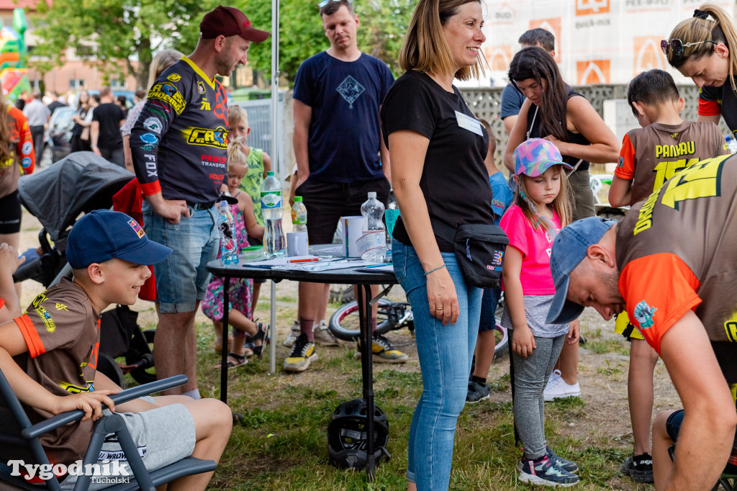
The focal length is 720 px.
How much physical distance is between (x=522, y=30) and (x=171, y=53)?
10053 millimetres

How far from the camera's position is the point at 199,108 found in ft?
12.1

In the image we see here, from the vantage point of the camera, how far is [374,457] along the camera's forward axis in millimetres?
3311

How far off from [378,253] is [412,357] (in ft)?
6.48

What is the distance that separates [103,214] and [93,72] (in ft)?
208

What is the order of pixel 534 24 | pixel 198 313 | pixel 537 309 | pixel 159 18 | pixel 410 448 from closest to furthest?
pixel 410 448, pixel 537 309, pixel 198 313, pixel 534 24, pixel 159 18

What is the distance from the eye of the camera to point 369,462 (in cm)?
329

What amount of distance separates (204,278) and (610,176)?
7.30 metres

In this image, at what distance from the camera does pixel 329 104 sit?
472 centimetres

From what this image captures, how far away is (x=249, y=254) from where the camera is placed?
12.5 ft

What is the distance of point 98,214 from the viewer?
2.64 m

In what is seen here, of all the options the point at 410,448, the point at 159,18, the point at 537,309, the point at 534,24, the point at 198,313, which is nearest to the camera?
the point at 410,448

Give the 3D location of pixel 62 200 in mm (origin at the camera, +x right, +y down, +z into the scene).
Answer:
(-1756, -258, 4156)

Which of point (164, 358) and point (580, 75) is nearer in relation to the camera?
point (164, 358)

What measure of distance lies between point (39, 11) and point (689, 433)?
3617 centimetres

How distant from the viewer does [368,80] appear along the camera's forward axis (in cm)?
477

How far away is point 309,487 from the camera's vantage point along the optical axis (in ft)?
10.6

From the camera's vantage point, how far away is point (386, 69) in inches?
193

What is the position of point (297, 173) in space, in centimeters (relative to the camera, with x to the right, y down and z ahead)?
(-48, -49, 493)

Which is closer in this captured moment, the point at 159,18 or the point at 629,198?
the point at 629,198

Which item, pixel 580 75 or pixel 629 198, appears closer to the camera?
pixel 629 198

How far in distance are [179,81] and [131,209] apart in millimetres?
710

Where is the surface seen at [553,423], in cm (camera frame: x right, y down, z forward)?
(99, 96, 389)
